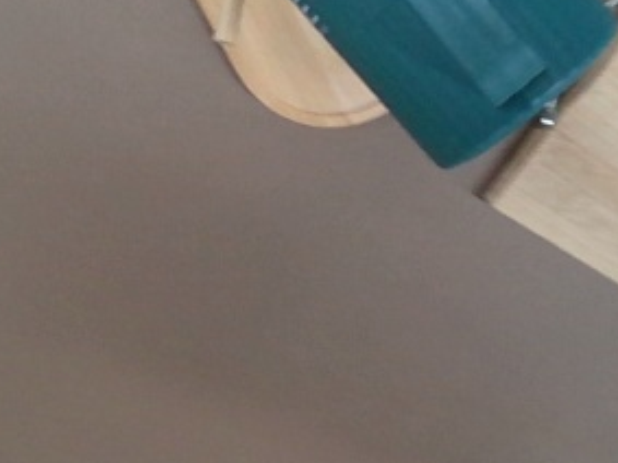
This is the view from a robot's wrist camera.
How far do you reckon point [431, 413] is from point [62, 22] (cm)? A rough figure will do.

about 40cm

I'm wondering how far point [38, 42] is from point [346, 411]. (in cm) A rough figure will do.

about 35cm

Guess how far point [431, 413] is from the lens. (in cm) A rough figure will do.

about 67cm

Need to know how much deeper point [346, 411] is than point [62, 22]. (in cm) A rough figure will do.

about 15cm

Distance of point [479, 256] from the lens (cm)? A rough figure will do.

about 62cm

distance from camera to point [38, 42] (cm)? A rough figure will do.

about 51cm

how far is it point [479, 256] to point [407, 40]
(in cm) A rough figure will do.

about 38cm

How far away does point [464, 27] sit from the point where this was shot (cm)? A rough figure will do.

about 24cm

